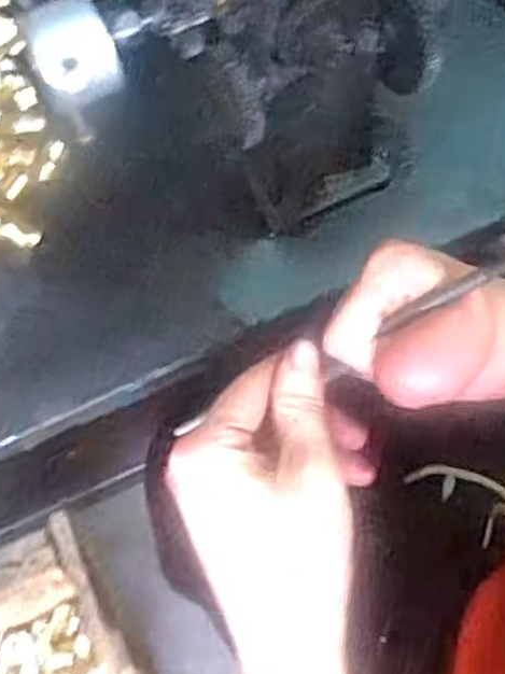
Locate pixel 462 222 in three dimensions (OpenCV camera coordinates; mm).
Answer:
(128, -71, 521)

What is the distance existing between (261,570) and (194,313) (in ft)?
0.61

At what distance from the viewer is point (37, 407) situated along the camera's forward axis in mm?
474

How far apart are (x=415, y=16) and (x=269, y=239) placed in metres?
0.15

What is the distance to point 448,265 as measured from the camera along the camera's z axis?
0.35m

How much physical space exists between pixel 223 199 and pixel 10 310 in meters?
0.14

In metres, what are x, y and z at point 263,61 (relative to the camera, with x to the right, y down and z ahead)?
(0.006, -0.141, 0.419)

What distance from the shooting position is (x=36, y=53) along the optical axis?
0.34 m

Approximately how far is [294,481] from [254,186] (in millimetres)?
229

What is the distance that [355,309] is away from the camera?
1.166ft

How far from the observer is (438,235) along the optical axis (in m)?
0.52

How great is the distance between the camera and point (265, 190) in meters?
0.51

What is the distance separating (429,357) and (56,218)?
0.846ft

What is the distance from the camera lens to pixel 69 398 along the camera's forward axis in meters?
0.48

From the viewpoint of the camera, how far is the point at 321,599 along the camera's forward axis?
0.32 metres

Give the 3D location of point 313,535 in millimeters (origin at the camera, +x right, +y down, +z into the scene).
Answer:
(22, 70, 325)

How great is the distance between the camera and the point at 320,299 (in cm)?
49.6

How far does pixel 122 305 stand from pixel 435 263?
0.20 meters
